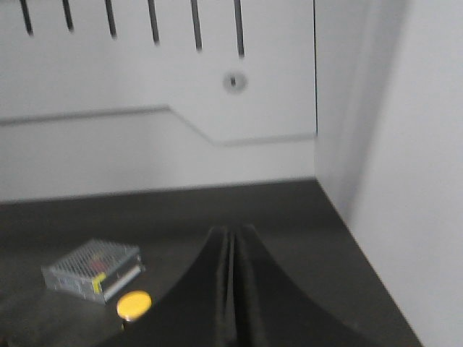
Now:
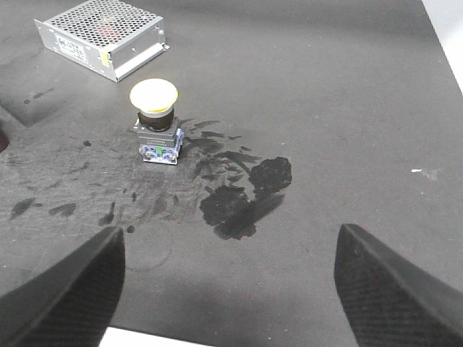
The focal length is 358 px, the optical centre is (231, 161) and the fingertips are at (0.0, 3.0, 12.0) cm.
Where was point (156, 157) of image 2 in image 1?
out of view
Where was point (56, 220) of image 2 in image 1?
out of view
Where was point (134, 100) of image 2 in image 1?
[121, 312]
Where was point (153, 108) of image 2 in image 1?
[133, 315]
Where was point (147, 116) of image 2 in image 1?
[129, 323]
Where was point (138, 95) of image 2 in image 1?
[123, 307]
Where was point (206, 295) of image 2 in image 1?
out of view
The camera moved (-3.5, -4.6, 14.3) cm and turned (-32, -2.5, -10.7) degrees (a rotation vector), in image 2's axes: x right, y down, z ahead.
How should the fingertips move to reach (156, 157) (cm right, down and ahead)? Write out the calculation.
Match in image 1: out of view, so can't triangulate
Depth ~ 34.1 cm
Right of the camera = (x - centre x) * depth / focal length = (156 - 231) * 34.1 / 358 = -7.1 cm
Down from the camera = (y - centre y) * depth / focal length = (157 - 161) * 34.1 / 358 = -0.4 cm
From the fingertips = (right, down, depth) - fingertips = (-7.1, -0.4, 34.1) - (0.0, 3.0, 12.0) = (-7.1, -3.4, 22.1) cm
Is that point where the fingertips would close? no
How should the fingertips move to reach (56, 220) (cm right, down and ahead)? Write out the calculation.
Match in image 1: out of view, so can't triangulate
Depth ~ 30.0 cm
Right of the camera ~ -14.5 cm
Down from the camera ~ 4.9 cm
From the fingertips = (right, down, depth) - fingertips = (-14.5, 4.9, 30.0) - (0.0, 3.0, 12.0) = (-14.5, 1.9, 18.0) cm
Is that point where the fingertips would close? no
